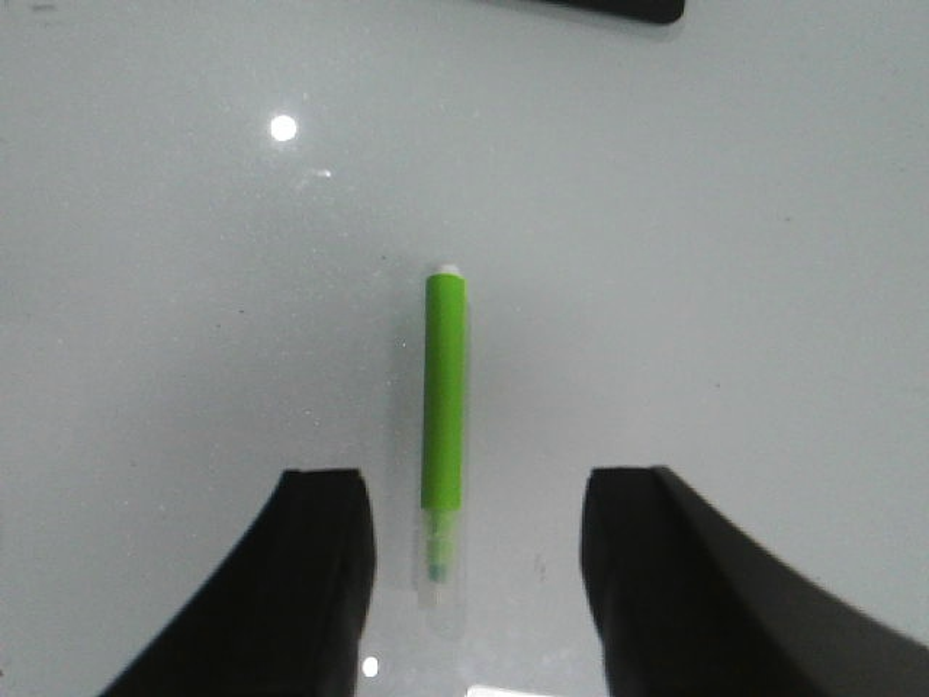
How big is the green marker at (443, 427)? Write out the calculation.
True size ≈ 12.6 cm
Edges: (440, 583), (447, 266)
Size in pixels = sqrt((447 - 440)^2 + (583 - 266)^2) = 317 px
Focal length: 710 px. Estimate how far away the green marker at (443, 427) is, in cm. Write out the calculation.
Distance from the camera = focal length * true size / size in pixels = 710 * 12.6 / 317 = 28.2 cm
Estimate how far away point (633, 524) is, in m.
0.10
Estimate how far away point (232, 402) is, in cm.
28.6
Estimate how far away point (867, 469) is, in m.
0.29
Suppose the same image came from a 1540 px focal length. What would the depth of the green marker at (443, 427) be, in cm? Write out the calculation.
Distance from the camera = focal length * true size / size in pixels = 1540 * 12.6 / 317 = 61.2 cm
